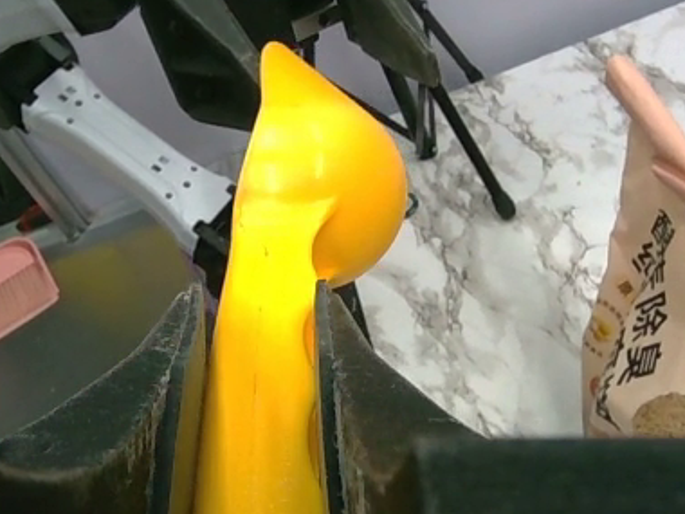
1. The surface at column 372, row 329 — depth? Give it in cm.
66.5 centimetres
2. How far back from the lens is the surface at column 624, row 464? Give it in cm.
3.5 centimetres
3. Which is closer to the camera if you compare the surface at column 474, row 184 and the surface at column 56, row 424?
the surface at column 56, row 424
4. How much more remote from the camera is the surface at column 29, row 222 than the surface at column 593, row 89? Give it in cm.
14.5 centimetres
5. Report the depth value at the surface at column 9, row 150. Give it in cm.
80.5 centimetres
